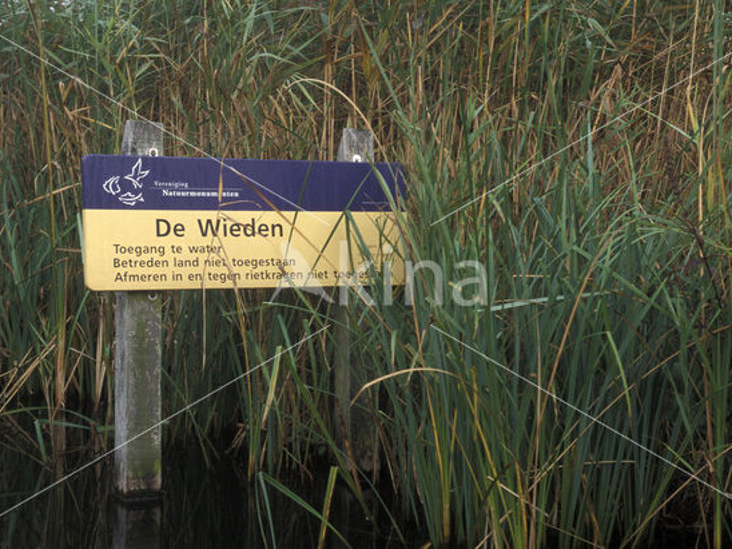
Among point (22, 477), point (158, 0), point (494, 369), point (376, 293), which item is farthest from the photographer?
point (158, 0)

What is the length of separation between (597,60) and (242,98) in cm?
128

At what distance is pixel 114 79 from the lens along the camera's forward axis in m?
3.39

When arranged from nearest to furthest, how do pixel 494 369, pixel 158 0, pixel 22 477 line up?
1. pixel 494 369
2. pixel 22 477
3. pixel 158 0

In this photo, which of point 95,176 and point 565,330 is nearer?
point 565,330

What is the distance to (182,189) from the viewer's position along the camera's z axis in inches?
94.4

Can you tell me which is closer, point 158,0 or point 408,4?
point 408,4

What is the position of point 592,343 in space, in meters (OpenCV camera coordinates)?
(0.48, 0.15, 1.85)

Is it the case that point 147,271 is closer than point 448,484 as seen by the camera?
No

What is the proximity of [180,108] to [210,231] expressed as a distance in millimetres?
682

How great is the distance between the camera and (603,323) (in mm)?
1956

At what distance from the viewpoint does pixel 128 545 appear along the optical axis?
226 centimetres

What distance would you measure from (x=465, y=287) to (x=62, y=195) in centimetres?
190

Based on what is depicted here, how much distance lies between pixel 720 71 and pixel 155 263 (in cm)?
147

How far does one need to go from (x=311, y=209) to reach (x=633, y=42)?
1.26 meters

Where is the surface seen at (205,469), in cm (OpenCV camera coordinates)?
(-50, 60, 275)

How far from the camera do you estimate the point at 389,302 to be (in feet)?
6.95

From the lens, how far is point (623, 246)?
6.51ft

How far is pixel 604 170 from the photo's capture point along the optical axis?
8.65ft

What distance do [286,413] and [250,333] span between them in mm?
373

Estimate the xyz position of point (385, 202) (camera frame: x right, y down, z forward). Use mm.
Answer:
(56, -209, 2558)

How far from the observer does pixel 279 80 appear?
2962 mm

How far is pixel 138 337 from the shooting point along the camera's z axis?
2480mm
